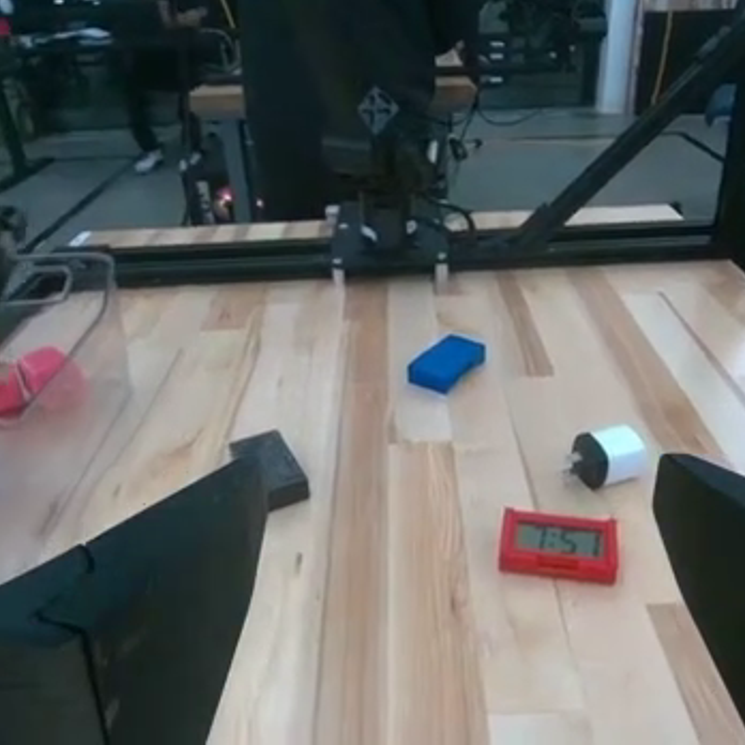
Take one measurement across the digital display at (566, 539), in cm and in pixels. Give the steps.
Real span ≈ 4.8 cm
Opposite edges: (515, 534), (603, 544)
Apparent span = sqrt((603 - 515)^2 + (544 - 534)^2) = 89 px
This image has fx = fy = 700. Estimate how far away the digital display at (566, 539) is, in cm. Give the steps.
Distance = focal length * real span / apparent span = 700 * 4.8 / 89 = 37.8 cm
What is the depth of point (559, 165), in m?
3.732
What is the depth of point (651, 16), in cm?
461.4
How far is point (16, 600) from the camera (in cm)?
6.2
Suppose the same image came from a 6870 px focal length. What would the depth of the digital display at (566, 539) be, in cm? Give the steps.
Distance = focal length * real span / apparent span = 6870 * 4.8 / 89 = 370.5 cm
